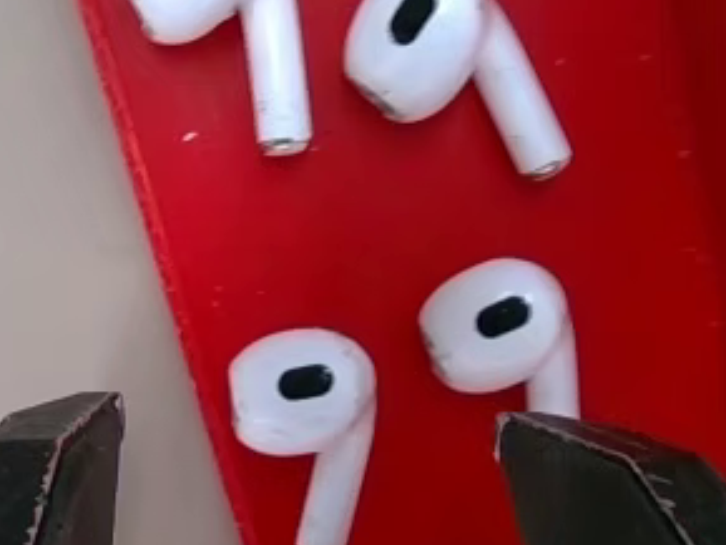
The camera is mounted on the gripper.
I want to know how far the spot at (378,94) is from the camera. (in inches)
Approx. 4.6 in
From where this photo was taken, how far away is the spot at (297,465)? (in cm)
Approx. 12.4 cm
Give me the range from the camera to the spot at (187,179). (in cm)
Approx. 11.9 cm
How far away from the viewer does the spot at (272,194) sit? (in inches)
Approx. 4.8 in
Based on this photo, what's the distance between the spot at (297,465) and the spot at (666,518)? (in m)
Approx. 0.058 m
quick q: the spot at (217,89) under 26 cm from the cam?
Yep
